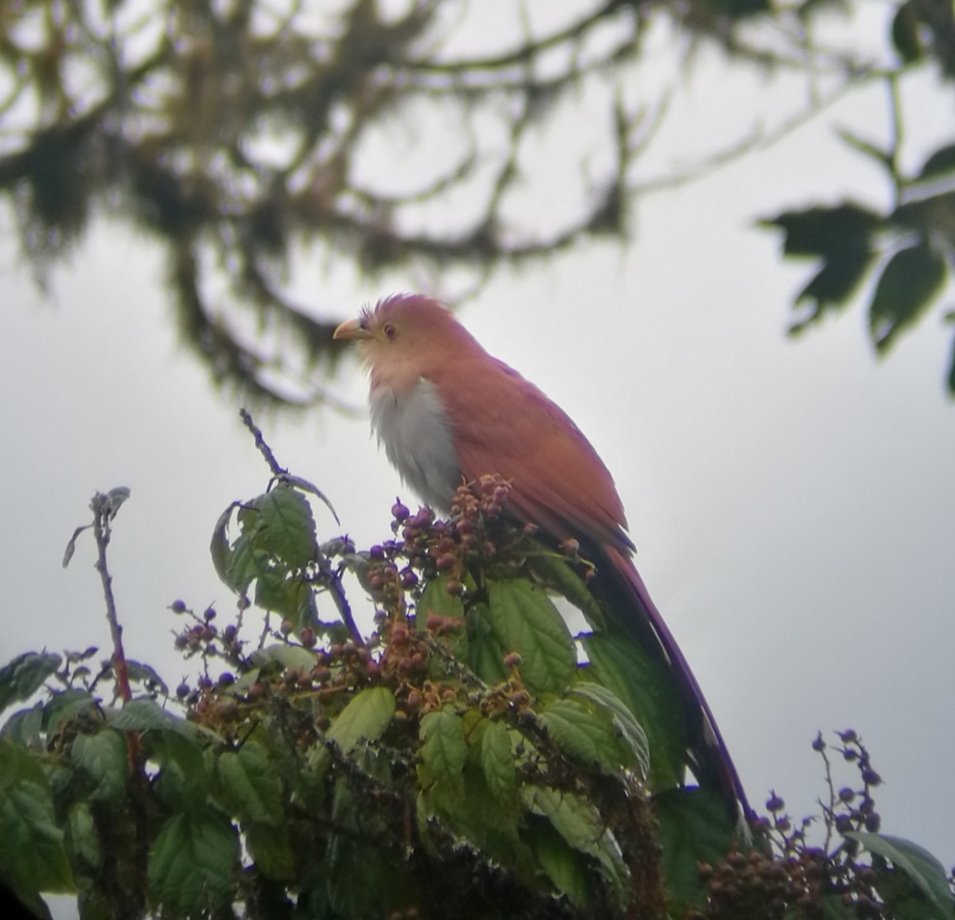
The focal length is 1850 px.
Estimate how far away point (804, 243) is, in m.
0.66
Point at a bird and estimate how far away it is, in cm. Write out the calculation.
Location: (539, 469)
Opposite edges: (376, 305), (750, 816)
Apparent span = sqrt((750 - 376)^2 + (816 - 305)^2) = 633 px
Actual span: about 42.5 cm
Depth = focal length * actual span / apparent span = 1850 * 42.5 / 633 = 124.2 cm
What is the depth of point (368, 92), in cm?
161.7
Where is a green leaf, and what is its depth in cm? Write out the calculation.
Location: (644, 701)
Opposite edges: (602, 633), (682, 780)
Apparent span = sqrt((682 - 602)^2 + (780 - 633)^2) = 167 px
Actual span: about 8.4 cm
Depth = focal length * actual span / apparent span = 1850 * 8.4 / 167 = 93.1 cm
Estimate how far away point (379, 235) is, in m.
1.61
